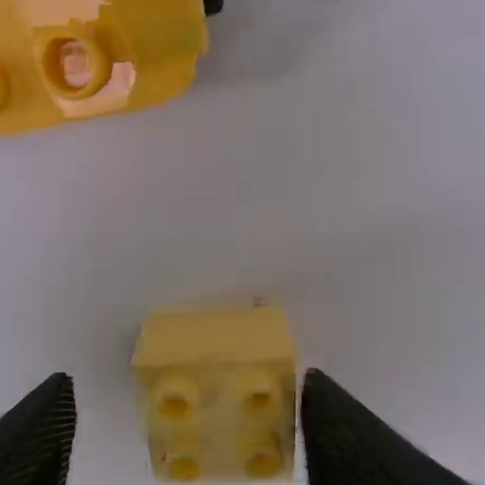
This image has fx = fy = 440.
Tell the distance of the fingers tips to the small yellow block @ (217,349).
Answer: About 1.7 cm
